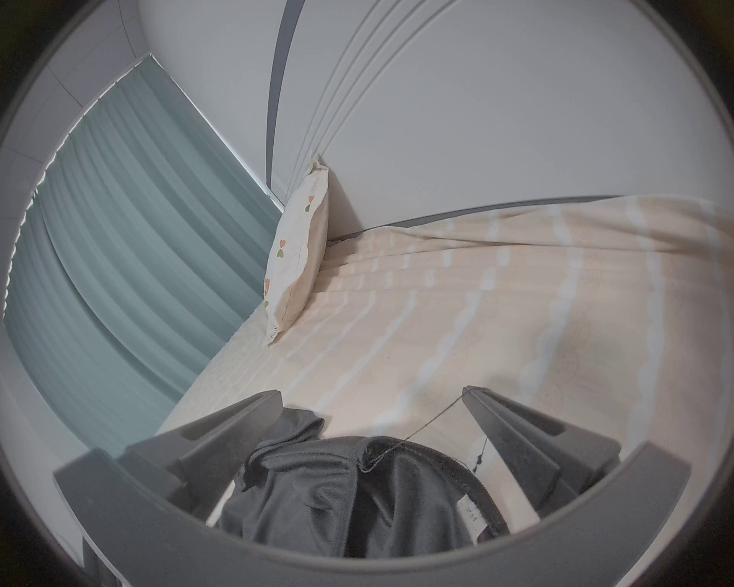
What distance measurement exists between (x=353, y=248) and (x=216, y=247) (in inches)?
45.08

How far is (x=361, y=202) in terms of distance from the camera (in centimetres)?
43.0

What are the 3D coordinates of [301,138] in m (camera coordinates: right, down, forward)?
(-0.155, -0.369, 0.383)

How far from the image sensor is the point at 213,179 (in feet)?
3.297

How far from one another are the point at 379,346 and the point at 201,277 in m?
1.420

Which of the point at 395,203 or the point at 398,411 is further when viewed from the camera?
the point at 395,203

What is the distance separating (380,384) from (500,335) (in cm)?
11.5

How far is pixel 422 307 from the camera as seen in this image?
22.1 centimetres

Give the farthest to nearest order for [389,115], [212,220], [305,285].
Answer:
[212,220] > [305,285] > [389,115]

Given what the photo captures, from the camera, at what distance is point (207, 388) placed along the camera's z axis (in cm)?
55.1

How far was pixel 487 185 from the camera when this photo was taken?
19.9cm

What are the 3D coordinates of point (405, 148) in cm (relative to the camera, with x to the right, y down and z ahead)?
(5.5, -20.7, 24.1)

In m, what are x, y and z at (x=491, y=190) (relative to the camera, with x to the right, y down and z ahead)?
(0.152, -0.127, 0.200)

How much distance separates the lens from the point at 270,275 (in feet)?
1.557

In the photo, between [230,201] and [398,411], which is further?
[230,201]

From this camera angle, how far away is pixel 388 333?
0.735 ft

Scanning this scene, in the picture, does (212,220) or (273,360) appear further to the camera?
(212,220)

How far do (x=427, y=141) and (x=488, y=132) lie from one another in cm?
8.3

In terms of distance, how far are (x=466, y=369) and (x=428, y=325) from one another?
65mm

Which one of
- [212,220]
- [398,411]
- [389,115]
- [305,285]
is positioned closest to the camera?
[398,411]

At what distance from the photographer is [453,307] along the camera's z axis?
0.191 meters

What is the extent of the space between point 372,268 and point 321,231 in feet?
0.599

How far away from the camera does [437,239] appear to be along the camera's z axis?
0.928 feet
